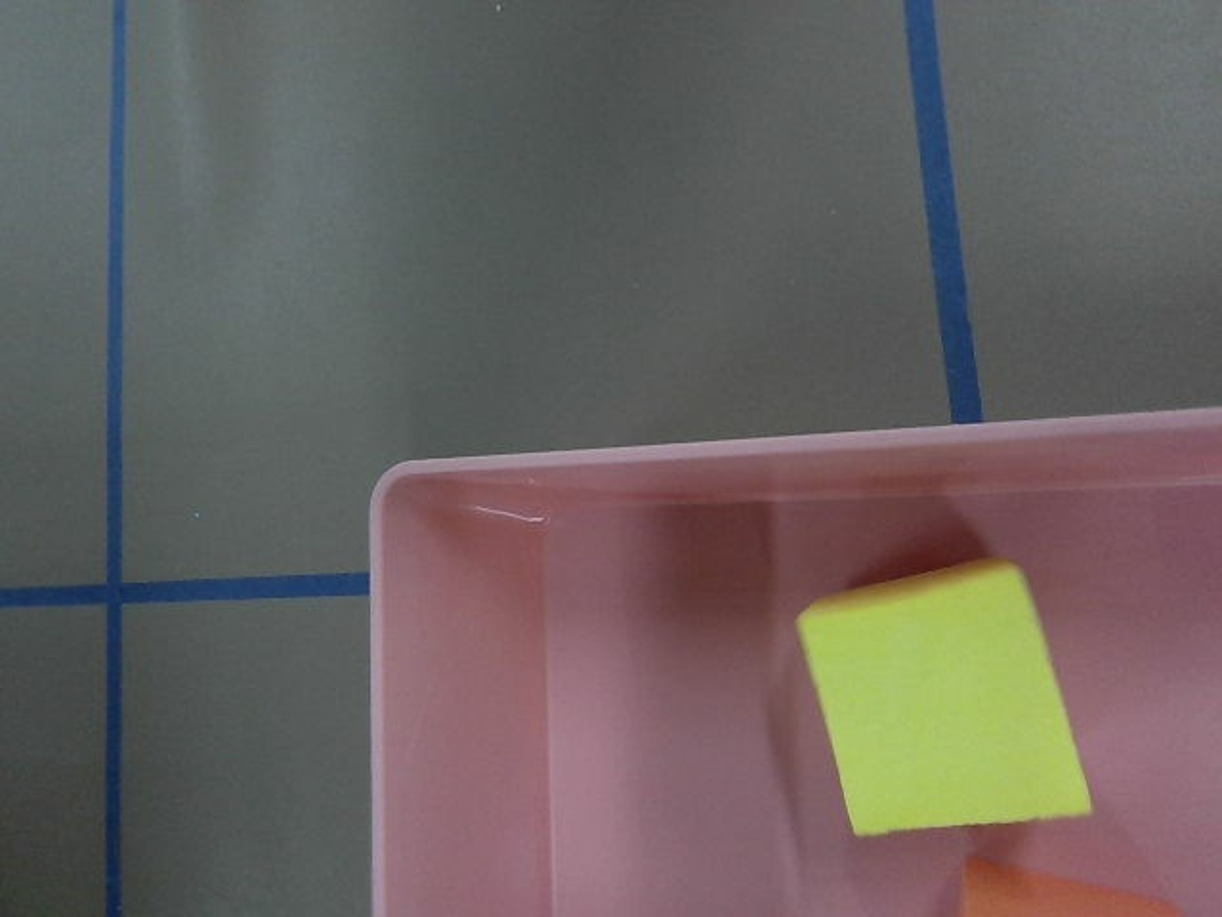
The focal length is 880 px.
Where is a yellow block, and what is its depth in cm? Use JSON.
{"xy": [940, 696], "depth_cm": 24.0}
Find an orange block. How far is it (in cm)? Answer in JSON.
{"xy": [995, 883], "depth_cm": 27.1}
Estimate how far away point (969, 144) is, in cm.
31.0
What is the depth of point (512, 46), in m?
0.381
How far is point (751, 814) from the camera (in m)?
0.316
